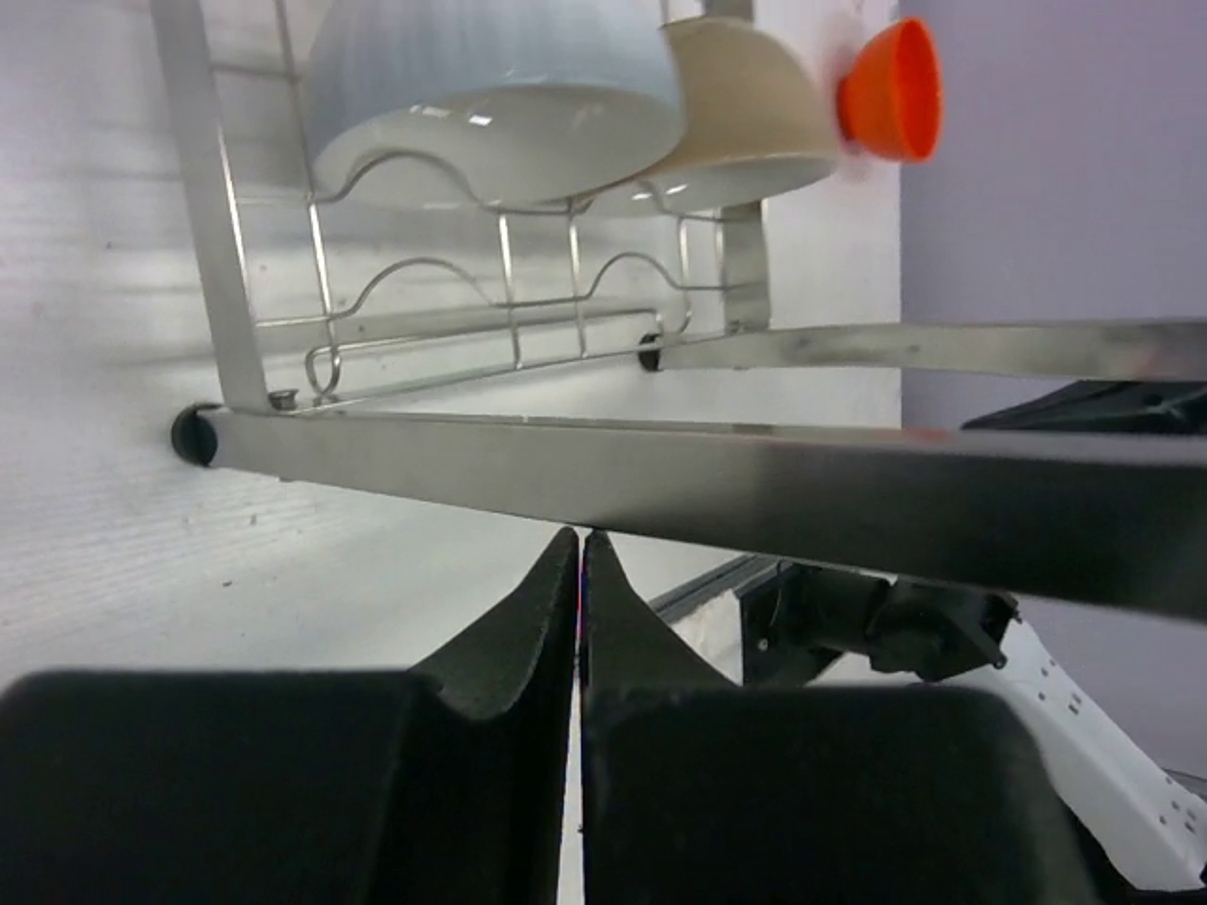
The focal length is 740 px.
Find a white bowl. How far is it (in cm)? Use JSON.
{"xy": [547, 98], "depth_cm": 20.8}
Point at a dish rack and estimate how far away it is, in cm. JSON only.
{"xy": [919, 504], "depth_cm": 10.4}
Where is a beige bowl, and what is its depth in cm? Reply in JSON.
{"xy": [760, 140], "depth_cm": 27.7}
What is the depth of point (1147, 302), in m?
0.663
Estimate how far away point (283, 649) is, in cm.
28.9
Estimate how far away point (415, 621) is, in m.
0.335
